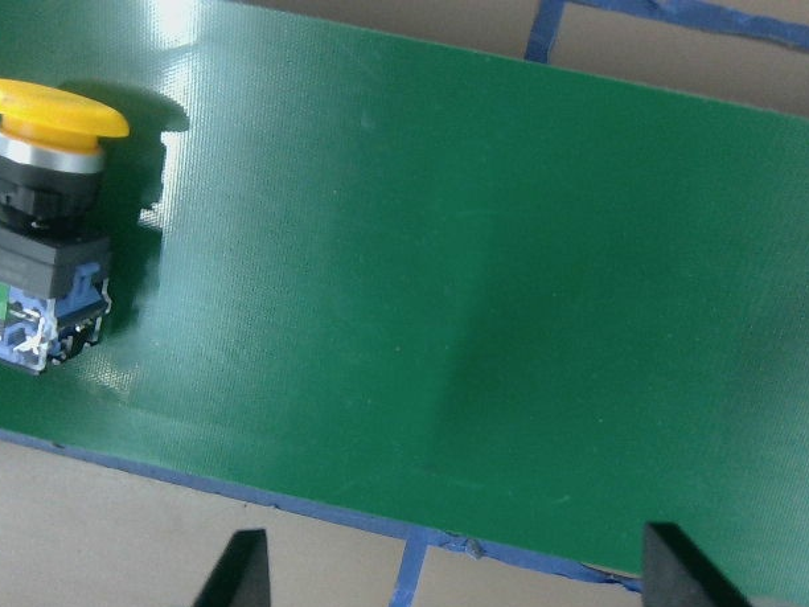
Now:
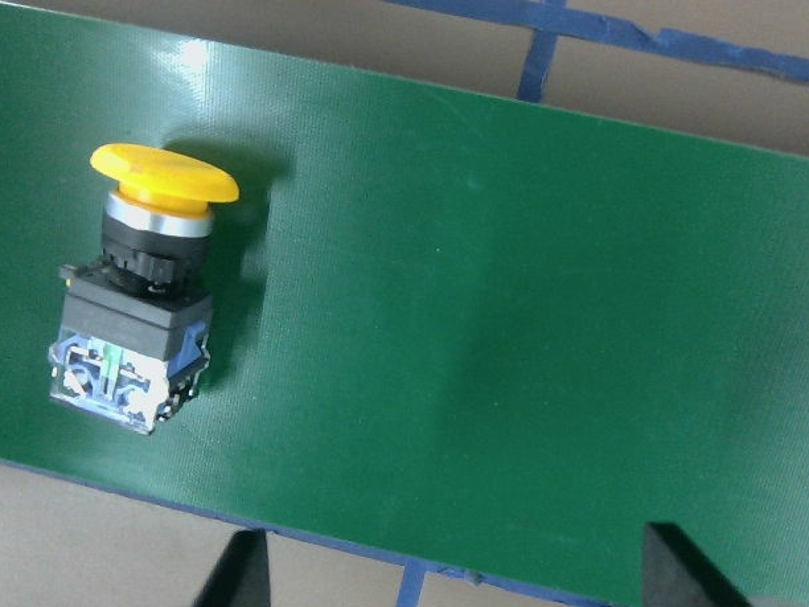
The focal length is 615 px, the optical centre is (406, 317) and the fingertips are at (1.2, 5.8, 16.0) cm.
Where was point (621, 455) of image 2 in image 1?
[626, 438]
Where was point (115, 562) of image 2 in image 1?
[115, 539]
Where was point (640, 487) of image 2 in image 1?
[643, 474]
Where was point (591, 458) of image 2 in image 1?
[597, 438]
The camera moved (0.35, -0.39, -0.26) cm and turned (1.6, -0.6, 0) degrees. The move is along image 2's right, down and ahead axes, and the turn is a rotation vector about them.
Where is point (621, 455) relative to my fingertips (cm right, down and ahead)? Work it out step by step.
Same point in image 1: (626, 438)
Lens distortion: small
Without the rotation = (626, 438) rotated by (-1.6, 0.6, 0) degrees = (635, 456)
Parallax in x = 635 - 621 = 14 px
Pixels from centre = 635 - 406 = 229 px
Depth = (focal length * move right - pixels from centre * move ahead) / parallax = (615 * 0.35 - 229 * (-0.26)) / 14 = (215.25 - (-59.54)) / 14 = 274.79 / 14 = 19.6 cm
Right of the camera = (x - centre x) * depth / focal length = (621 - 406) * 19.6 / 615 = 6.9 cm
Down from the camera = (y - centre y) * depth / focal length = (455 - 317) * 19.6 / 615 = 4.4 cm
Offset = (right, down, depth) - fingertips = (6.9, 4.4, 19.6) - (1.2, 5.8, 16.0) = (5.7, -1.4, 3.6) cm
Between the fingers? no
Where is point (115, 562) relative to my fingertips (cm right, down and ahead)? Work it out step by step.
Same point in image 1: (115, 539)
Lens distortion: small
Without the rotation = (115, 539) rotated by (-1.6, 0.6, 0) degrees = (120, 557)
Parallax in x = 120 - 115 = 5 px, too small to triangulate
Depth ≈ 30.5 cm
Right of the camera = (x - centre x) * depth / focal length = (115 - 406) * 30.5 / 615 = -14.4 cm
Down from the camera = (y - centre y) * depth / focal length = (562 - 317) * 30.5 / 615 = 12.2 cm
Offset = (right, down, depth) - fingertips = (-14.4, 12.2, 30.5) - (1.2, 5.8, 16.0) = (-15.6, 6.4, 14.5) cm
Between the fingers? no
